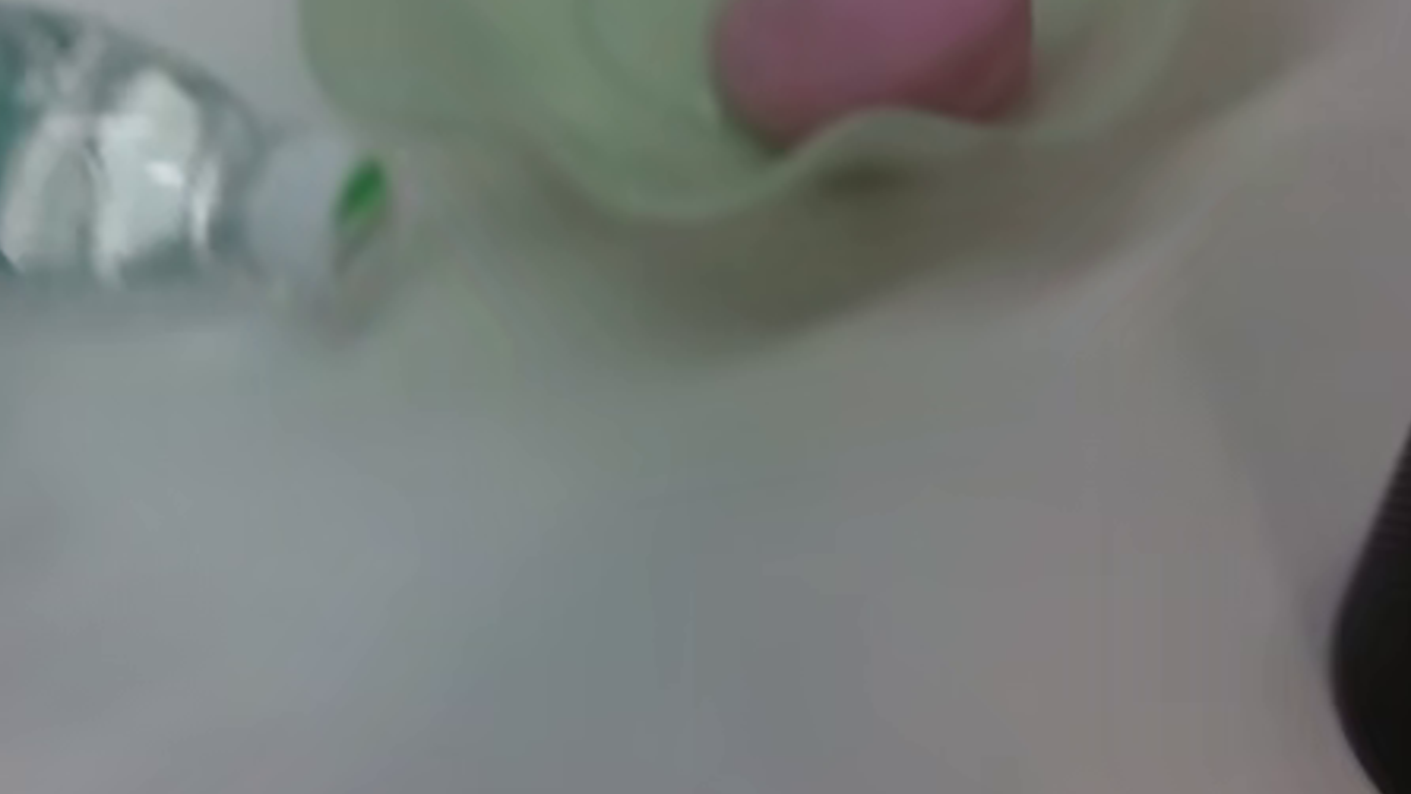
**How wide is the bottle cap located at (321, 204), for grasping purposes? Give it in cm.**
About 2.8 centimetres.

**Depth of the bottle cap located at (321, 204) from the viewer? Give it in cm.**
Estimated at 37.8 centimetres.

